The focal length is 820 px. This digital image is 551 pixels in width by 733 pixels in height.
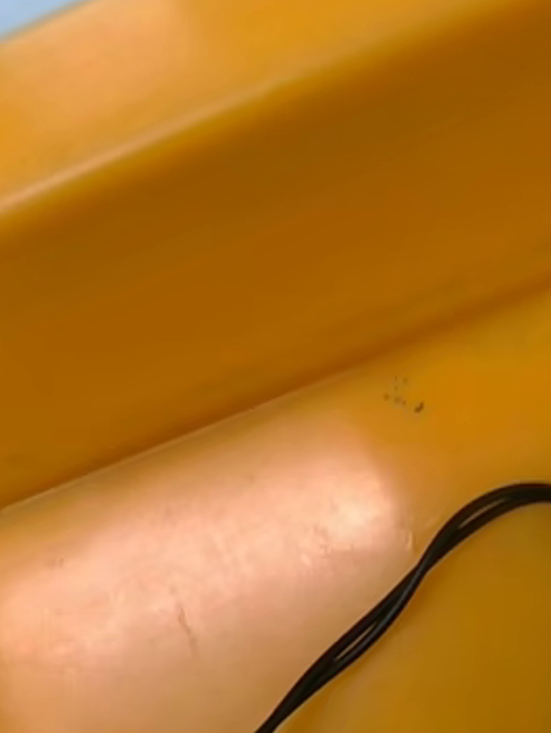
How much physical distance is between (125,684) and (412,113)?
9.4 cm

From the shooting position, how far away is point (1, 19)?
6.22 inches

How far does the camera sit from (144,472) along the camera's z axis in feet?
0.425

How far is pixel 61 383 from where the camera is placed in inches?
3.81

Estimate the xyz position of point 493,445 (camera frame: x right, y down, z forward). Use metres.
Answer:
(0.032, 0.012, 0.118)

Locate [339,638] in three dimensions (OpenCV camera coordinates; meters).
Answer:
(0.009, 0.040, 0.117)

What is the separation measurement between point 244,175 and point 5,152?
19 mm

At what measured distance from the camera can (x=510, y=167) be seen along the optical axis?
8.4 cm

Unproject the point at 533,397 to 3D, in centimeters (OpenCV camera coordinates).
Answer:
(3.8, 0.5, 11.8)

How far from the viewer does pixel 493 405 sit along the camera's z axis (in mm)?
119

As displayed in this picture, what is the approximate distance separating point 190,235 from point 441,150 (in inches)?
0.96

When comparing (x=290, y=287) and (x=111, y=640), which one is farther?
(x=111, y=640)

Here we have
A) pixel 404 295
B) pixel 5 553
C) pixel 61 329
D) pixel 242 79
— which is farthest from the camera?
pixel 5 553

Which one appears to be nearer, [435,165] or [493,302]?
[435,165]

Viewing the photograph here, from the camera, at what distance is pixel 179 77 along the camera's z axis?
65mm

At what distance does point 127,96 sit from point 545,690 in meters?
0.093

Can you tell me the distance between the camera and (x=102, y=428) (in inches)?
4.54

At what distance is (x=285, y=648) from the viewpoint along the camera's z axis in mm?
118

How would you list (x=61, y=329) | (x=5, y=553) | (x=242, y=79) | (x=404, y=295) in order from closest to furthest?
(x=242, y=79)
(x=61, y=329)
(x=404, y=295)
(x=5, y=553)

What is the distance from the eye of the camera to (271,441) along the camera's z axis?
126mm

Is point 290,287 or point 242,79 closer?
point 242,79

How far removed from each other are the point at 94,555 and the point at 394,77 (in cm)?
9.0

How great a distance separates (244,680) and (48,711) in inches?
1.26
